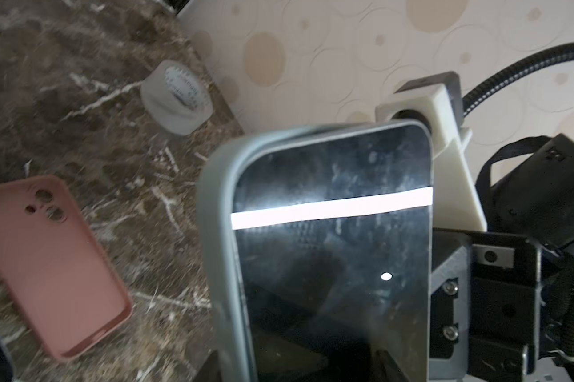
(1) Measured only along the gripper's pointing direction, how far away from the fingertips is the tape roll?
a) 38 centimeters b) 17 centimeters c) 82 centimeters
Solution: a
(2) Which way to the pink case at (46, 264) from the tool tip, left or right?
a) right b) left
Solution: b
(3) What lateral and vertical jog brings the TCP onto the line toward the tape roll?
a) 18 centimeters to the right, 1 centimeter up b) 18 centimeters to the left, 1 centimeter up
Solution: b
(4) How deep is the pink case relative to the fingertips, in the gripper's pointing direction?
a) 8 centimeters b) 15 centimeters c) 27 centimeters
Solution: b
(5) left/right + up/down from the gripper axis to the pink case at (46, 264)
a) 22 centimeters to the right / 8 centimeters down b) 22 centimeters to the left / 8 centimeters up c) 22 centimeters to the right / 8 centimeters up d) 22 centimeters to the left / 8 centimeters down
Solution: d
